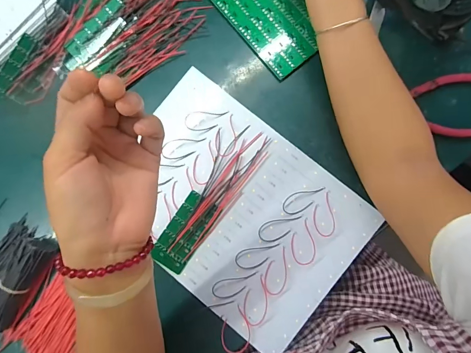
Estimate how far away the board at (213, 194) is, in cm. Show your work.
Edges: (248, 128), (162, 266)
True size: about 21.0 cm
Apparent size = sqrt((248 - 162)^2 + (266 - 128)^2) = 163 px
Focal length: about 320 px
Distance = focal length * true size / apparent size = 320 * 21.0 / 163 = 41.2 cm
